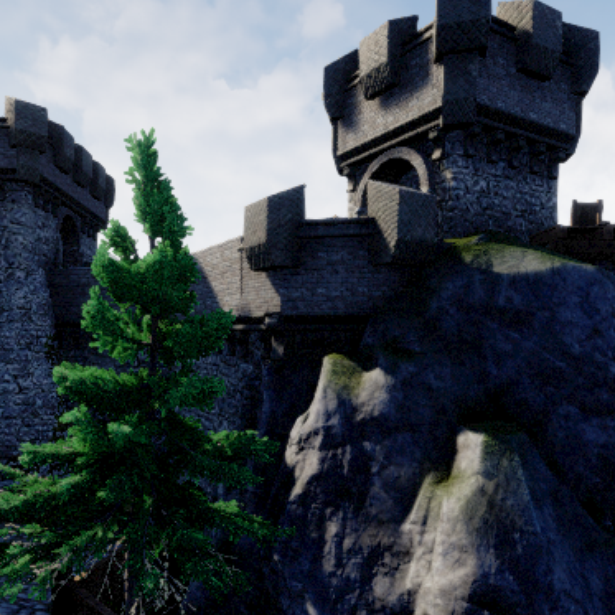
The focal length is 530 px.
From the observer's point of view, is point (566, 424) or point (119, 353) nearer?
point (119, 353)

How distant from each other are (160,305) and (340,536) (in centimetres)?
622

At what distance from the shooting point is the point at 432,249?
47.4ft

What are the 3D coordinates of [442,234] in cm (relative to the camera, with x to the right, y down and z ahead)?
(390, -203, 1629)

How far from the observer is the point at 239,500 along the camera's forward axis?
14.3m

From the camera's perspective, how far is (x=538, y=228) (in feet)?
59.6

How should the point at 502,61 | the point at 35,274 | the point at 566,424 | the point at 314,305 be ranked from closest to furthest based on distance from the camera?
the point at 566,424
the point at 314,305
the point at 502,61
the point at 35,274

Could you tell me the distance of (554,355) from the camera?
12786mm

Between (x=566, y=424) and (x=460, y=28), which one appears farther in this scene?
(x=460, y=28)

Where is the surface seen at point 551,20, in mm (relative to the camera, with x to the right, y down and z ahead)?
(6926, -8123, 16977)

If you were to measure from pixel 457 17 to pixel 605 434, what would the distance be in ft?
37.0

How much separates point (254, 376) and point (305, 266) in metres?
4.18

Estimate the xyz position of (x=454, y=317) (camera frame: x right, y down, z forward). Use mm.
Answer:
(3553, 319, 13400)

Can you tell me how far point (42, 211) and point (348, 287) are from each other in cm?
1715

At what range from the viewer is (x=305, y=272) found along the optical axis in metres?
14.8

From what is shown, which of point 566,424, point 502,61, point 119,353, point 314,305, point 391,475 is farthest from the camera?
point 502,61

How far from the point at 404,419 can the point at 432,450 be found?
2.95 ft

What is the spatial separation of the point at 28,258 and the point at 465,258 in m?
18.5

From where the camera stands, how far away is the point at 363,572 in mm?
10449

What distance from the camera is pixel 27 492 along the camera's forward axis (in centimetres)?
1025

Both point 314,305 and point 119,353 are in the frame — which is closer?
point 119,353

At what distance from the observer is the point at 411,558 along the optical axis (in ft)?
34.0

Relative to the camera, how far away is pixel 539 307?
1344cm
